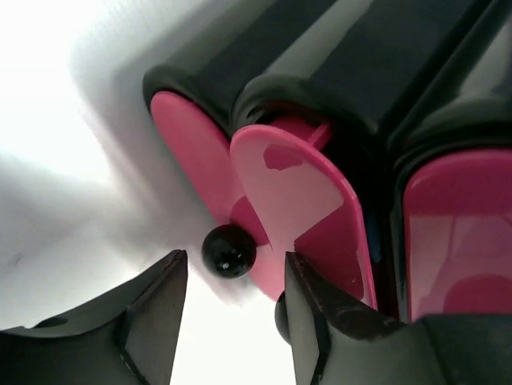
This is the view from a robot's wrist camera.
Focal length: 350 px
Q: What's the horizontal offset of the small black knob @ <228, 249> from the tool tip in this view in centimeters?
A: 0.5 cm to the left.
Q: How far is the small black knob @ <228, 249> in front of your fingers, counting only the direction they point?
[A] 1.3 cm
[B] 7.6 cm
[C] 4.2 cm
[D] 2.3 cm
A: [D] 2.3 cm
